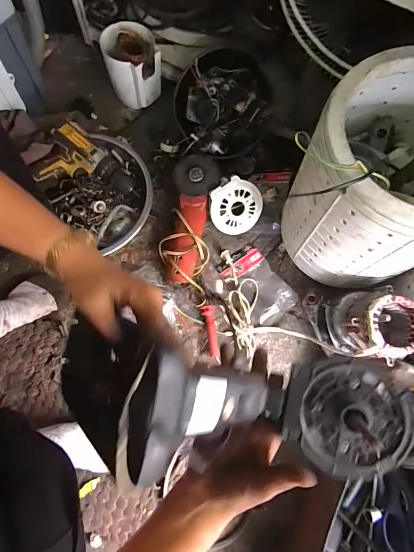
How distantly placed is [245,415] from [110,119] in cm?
82.8

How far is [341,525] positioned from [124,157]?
81.6cm

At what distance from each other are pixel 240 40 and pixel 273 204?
43.1 centimetres

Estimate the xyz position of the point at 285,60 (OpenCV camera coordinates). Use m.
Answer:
(0.183, -0.501, 0.759)

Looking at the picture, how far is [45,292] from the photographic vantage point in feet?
2.25

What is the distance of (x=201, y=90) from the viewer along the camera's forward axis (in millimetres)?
766

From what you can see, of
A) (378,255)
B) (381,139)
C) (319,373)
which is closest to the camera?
(319,373)

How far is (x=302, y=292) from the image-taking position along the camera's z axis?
72.7 cm

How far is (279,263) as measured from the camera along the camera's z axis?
757 millimetres

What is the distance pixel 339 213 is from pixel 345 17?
1.807ft

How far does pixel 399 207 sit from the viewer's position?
1.286 ft

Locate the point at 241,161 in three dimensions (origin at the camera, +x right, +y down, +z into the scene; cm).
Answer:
(8.5, -28.5, 81.1)

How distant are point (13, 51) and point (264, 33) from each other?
56.3cm

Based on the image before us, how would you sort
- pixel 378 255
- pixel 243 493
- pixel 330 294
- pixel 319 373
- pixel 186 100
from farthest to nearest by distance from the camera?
pixel 186 100
pixel 330 294
pixel 378 255
pixel 319 373
pixel 243 493

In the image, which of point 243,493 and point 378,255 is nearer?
point 243,493

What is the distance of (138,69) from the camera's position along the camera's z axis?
2.453ft

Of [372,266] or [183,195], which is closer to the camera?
[372,266]

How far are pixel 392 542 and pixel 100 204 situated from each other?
75.0 centimetres

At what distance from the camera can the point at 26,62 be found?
0.69 metres

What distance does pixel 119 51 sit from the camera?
744 millimetres

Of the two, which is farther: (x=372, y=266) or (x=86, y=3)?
(x=86, y=3)

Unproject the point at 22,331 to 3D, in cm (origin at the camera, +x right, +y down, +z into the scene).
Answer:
(-38.0, 11.5, 67.3)

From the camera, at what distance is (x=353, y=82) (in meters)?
0.44
